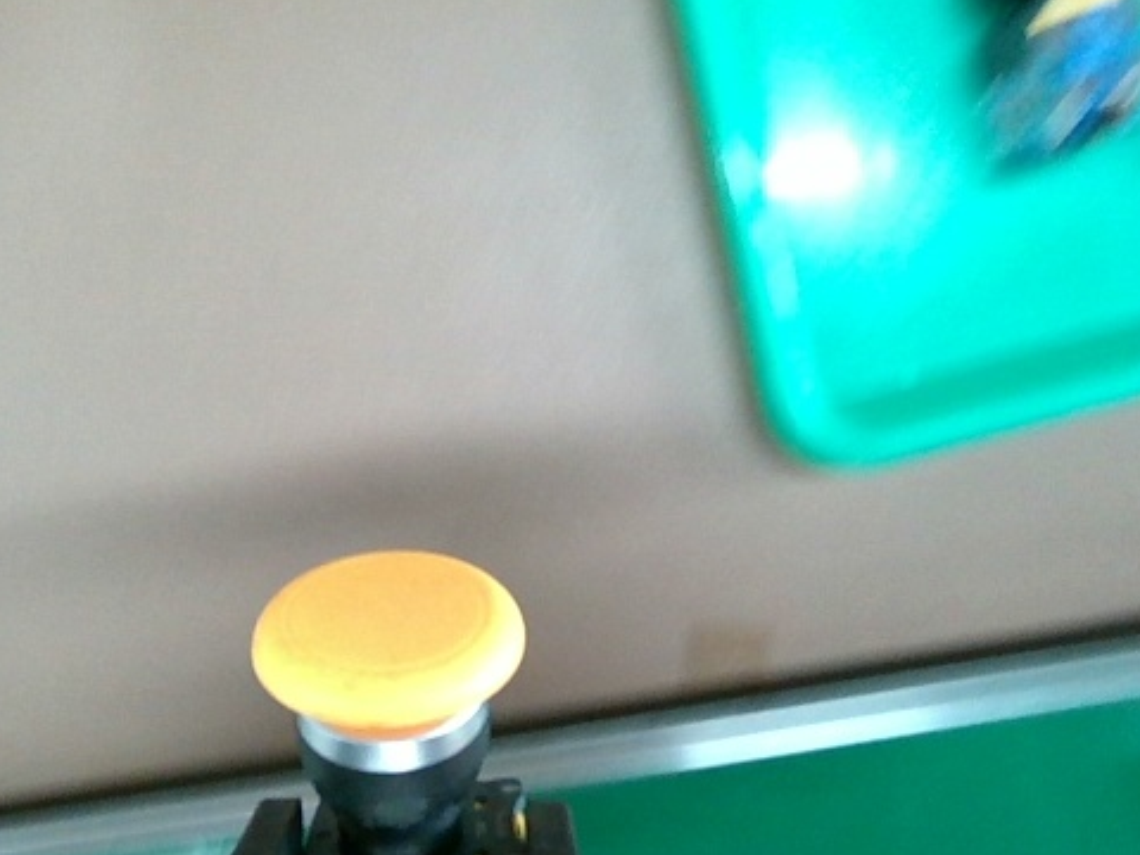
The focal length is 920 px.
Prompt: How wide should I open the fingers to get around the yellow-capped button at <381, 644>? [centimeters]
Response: 3.9

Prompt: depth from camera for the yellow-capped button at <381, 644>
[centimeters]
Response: 12.9

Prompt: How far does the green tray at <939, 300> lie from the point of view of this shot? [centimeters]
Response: 29.3

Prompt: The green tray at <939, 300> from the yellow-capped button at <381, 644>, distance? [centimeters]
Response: 24.7

